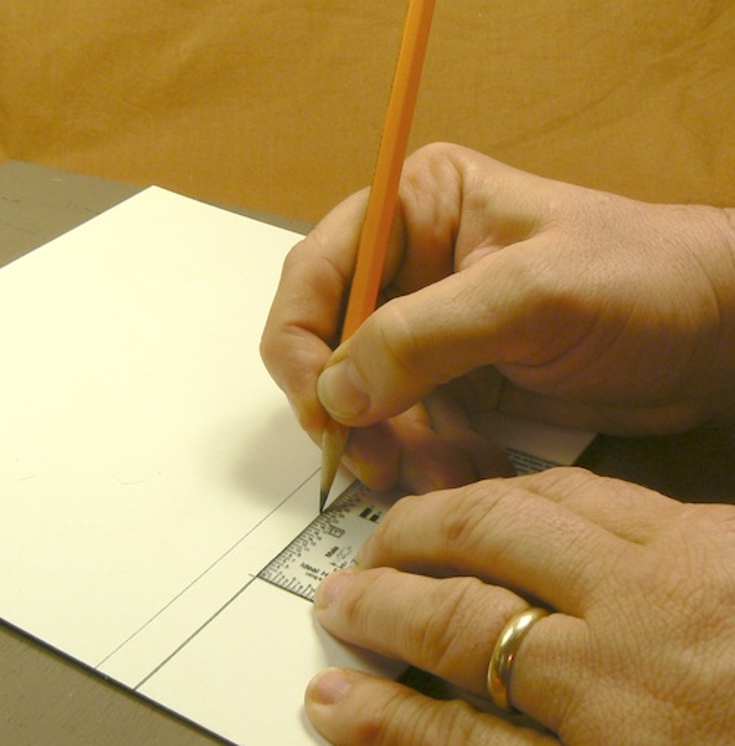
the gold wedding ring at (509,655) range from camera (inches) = 12
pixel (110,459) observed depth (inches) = 16
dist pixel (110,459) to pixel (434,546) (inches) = 4
